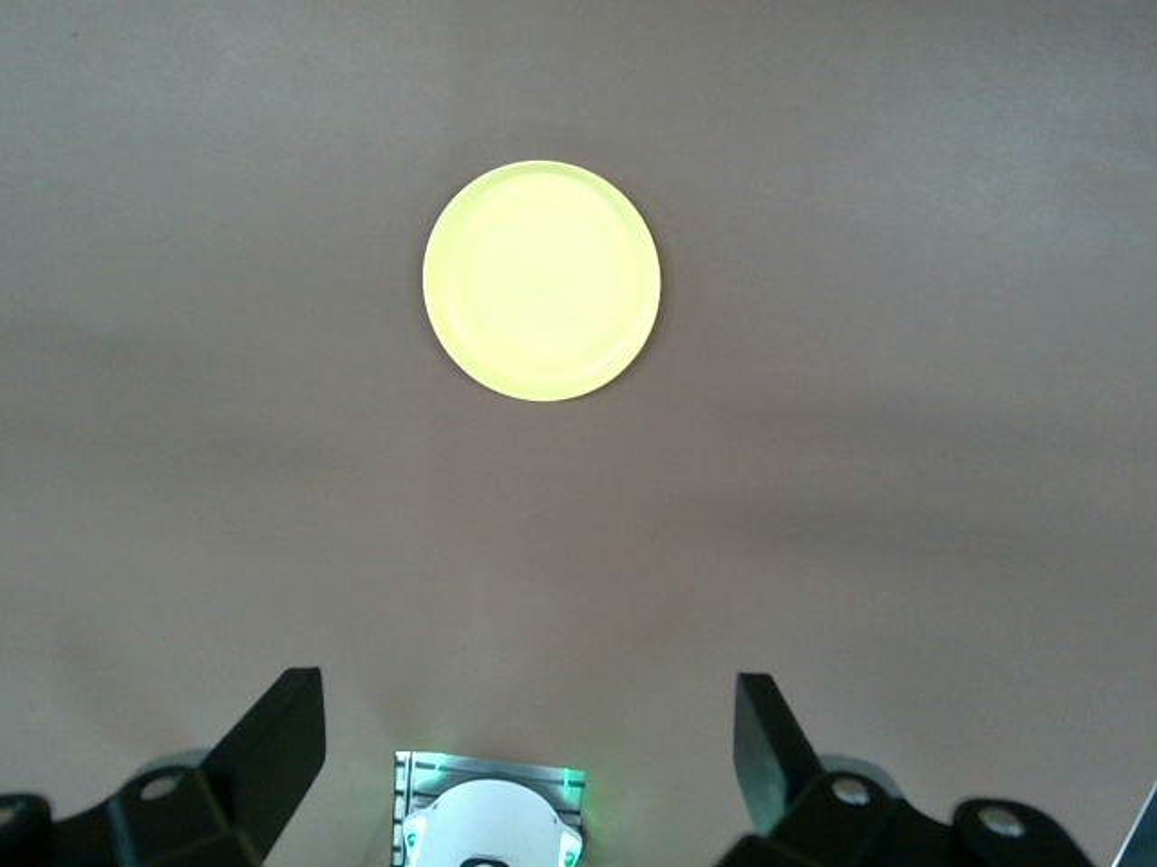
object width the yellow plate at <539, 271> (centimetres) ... 18.7
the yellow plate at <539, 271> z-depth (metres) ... 0.559
